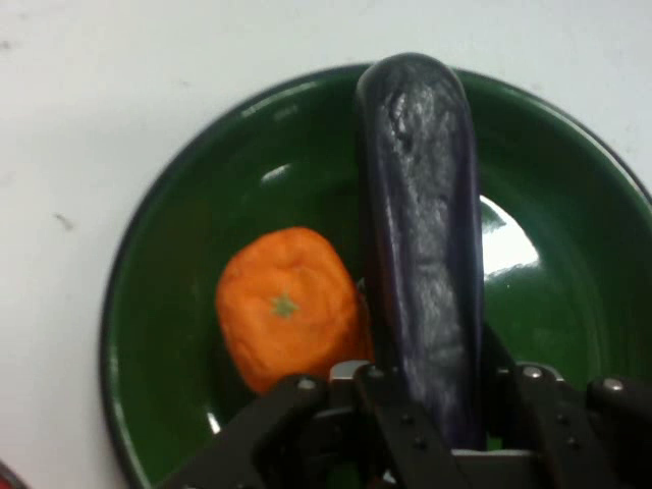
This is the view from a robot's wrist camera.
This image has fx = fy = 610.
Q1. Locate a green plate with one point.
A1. (x=153, y=336)

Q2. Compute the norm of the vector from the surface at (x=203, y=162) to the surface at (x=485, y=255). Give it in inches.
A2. 5.0 inches.

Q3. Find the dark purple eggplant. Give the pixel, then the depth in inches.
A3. (x=424, y=245), 6.4 inches

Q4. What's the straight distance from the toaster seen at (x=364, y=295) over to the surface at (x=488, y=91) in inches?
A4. Not in view.

